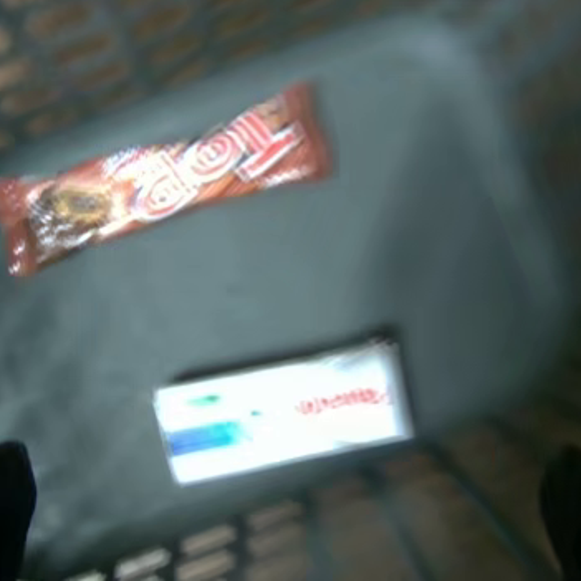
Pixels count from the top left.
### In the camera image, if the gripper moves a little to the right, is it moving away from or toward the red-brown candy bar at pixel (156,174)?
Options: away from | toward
away from

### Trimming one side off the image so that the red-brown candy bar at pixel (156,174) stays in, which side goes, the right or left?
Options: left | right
right

